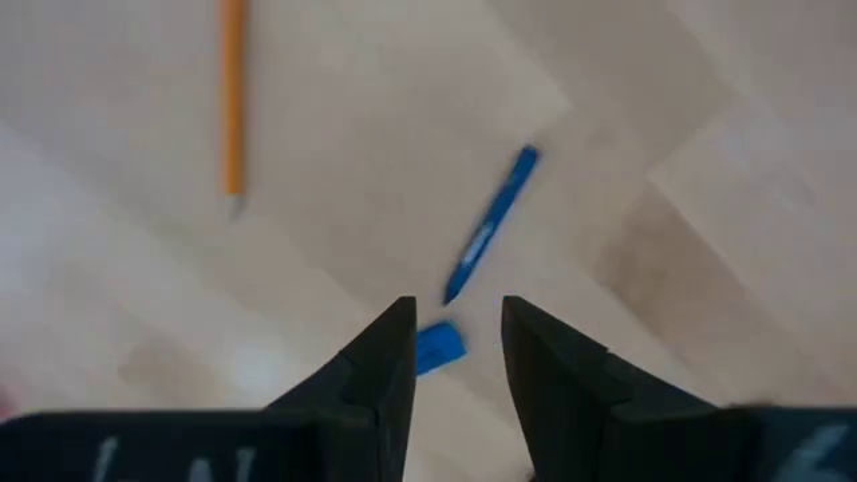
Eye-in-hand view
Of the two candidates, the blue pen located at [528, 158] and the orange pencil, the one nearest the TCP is the blue pen.
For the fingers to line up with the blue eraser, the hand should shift 0.4 centimetres left.
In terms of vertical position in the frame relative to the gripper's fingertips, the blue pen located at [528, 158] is further up.
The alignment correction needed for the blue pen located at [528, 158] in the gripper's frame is 3.3 centimetres right and 2.2 centimetres up.
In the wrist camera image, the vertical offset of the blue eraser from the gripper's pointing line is 7.9 centimetres down.
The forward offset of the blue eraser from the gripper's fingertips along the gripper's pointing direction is 9.7 centimetres.
